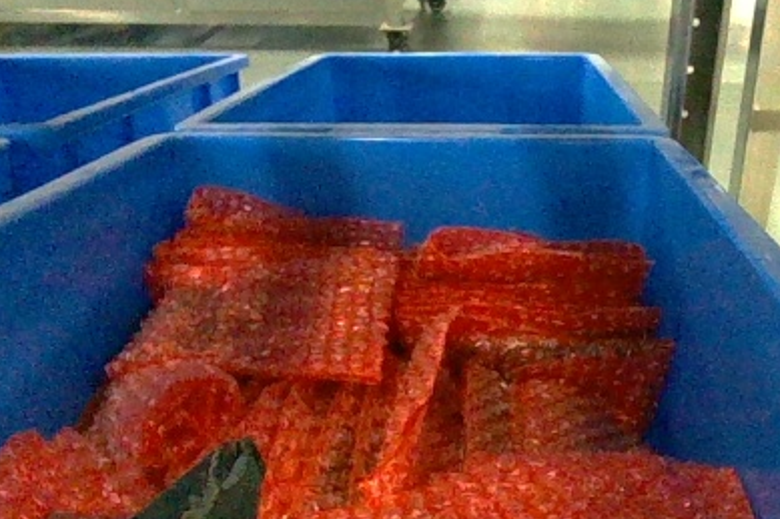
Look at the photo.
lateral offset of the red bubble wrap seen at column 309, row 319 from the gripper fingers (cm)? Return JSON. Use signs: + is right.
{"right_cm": -12}
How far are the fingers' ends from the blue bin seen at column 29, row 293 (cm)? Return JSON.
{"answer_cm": 36}
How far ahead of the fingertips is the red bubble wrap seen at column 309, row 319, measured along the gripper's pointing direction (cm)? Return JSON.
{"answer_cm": 29}
